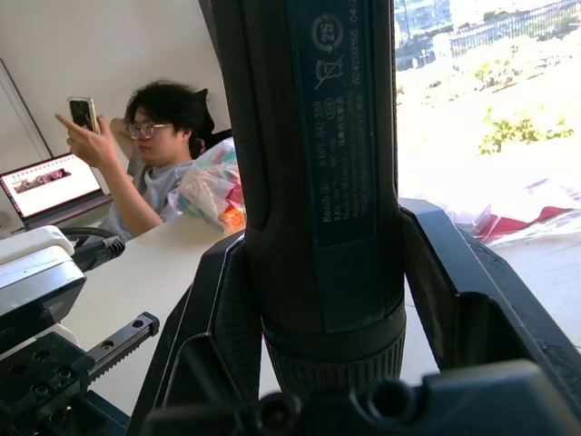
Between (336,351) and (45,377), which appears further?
(45,377)

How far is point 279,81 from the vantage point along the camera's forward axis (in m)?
0.060

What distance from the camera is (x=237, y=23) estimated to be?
2.38 inches

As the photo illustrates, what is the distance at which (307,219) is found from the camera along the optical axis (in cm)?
6.8

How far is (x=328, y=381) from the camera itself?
83 mm

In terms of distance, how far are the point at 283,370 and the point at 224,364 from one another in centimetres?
2.9

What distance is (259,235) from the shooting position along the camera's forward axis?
0.245 ft

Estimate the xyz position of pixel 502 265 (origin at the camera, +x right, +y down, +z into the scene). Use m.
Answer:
(0.038, 0.009, 0.064)

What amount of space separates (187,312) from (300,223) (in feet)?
0.087

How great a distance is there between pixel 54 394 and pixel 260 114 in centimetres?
15.3

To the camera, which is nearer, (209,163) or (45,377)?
(45,377)

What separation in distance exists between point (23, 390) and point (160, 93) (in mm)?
870

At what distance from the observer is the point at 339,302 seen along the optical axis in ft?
0.250

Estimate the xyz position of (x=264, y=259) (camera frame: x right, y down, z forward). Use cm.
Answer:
(-0.5, 0.9, 7.5)

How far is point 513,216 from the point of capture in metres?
0.295

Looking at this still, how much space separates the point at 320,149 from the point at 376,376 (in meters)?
0.057

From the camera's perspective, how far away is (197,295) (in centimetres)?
6.9

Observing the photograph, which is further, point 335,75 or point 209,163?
point 209,163

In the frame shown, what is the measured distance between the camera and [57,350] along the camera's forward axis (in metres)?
0.149

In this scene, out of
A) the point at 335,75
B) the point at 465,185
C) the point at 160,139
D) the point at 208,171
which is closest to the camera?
the point at 335,75

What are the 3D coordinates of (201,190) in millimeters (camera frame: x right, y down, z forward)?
(-145, -40, 578)

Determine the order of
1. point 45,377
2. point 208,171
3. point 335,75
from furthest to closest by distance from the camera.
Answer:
point 208,171 > point 45,377 > point 335,75

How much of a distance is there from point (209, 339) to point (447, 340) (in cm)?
4.1
